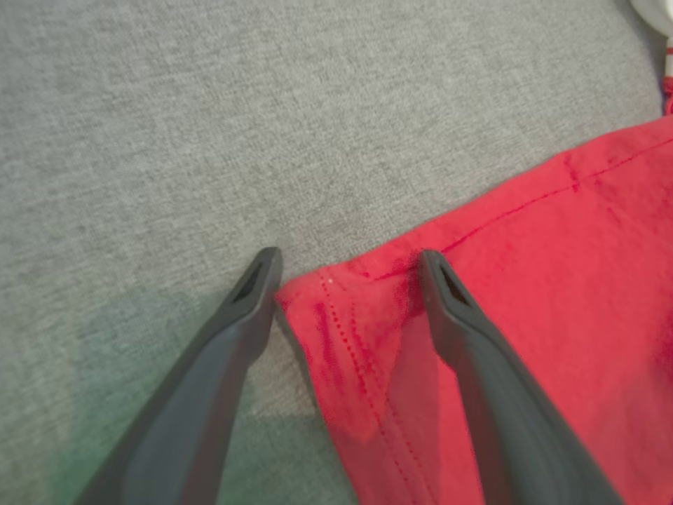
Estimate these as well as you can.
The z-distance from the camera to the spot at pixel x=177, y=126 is 3.6 in.
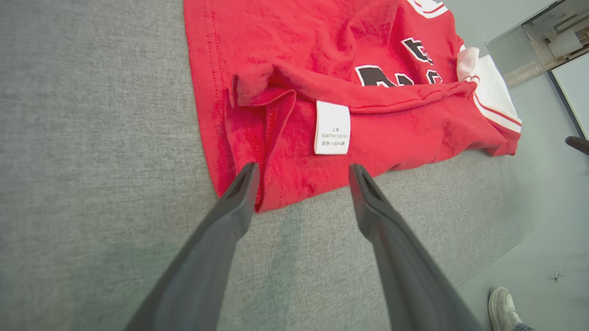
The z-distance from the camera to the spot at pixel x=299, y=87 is 5.0 in.
